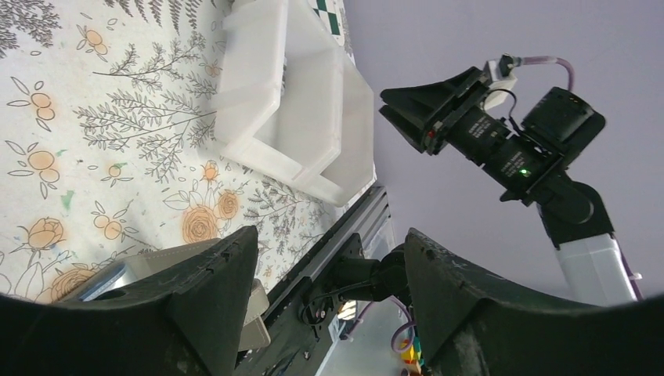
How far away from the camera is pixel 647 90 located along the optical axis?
21.19 inches

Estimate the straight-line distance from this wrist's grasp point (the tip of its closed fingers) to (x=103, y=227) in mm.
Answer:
175

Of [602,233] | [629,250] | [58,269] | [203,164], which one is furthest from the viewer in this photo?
[629,250]

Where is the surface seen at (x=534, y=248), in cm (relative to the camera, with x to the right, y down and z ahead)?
(42.0, 11.9, 69.9)

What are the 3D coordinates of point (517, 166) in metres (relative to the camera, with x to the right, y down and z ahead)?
(0.210, -0.029, 0.383)

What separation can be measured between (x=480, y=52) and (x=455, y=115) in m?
0.297

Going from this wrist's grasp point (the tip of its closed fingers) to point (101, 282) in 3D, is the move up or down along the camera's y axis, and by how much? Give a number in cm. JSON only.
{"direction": "down", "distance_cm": 4.0}

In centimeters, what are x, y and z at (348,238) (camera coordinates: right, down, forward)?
(2.4, 7.9, 57.2)

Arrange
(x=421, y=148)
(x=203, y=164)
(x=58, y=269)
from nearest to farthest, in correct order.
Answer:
(x=58, y=269) < (x=203, y=164) < (x=421, y=148)

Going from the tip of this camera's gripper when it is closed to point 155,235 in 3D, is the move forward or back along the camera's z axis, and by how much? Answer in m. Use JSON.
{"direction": "forward", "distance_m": 0.113}

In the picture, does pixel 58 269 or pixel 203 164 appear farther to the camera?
pixel 203 164

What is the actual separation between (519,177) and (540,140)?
0.150ft

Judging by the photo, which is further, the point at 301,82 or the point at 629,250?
the point at 629,250

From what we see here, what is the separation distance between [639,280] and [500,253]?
0.244m

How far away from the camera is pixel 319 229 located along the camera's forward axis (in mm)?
500

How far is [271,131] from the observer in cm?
40.5

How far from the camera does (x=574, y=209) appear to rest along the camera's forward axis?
0.355 m

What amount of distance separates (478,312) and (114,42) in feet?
0.959

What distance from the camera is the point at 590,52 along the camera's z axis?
21.67 inches

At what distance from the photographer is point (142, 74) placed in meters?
0.263

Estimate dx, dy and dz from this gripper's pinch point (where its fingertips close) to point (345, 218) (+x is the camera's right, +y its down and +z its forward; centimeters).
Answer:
(2.3, 2.9, 43.9)

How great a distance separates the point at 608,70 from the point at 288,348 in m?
0.656

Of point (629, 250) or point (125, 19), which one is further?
point (629, 250)

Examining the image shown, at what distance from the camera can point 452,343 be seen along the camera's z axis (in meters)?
0.087

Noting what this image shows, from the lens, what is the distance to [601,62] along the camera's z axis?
0.549m

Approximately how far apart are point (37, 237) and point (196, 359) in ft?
0.590

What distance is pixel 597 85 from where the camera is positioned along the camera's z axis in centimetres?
56.2
